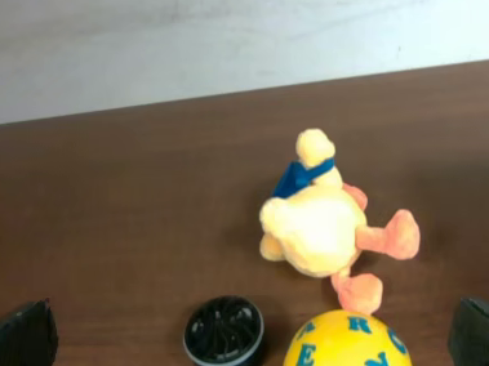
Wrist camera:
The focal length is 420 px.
Prompt: Which horizontal and vertical shift centers the end effector on the yellow lettered ball at pixel x=347, y=365?
(A) 4.6 centimetres to the left, 10.4 centimetres down (B) 4.6 centimetres to the right, 10.4 centimetres down (C) 4.6 centimetres to the right, 10.4 centimetres up (D) 4.6 centimetres to the left, 10.4 centimetres up
Response: B

Prompt: Looking at the image, is the yellow plush duck at pixel x=312, y=218 situated on the gripper's left or right?
(A) left (B) right
Response: B

